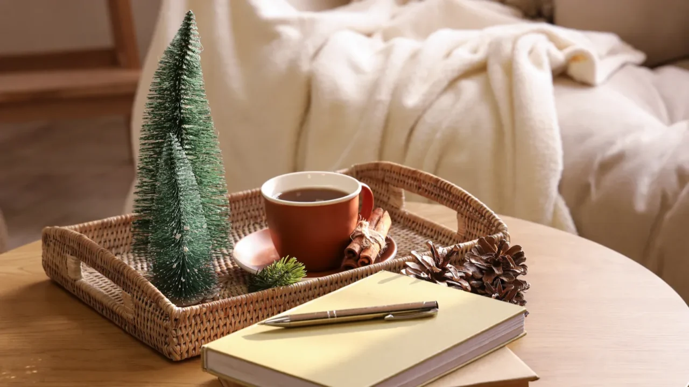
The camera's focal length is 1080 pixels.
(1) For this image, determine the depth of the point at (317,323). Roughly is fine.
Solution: Around 80 cm.
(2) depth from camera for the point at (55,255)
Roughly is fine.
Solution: Around 97 cm.
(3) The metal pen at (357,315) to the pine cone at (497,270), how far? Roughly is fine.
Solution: Around 14 cm.
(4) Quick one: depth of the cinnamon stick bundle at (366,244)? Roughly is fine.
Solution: Around 95 cm.
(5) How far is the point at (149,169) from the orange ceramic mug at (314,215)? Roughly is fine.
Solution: Around 15 cm.
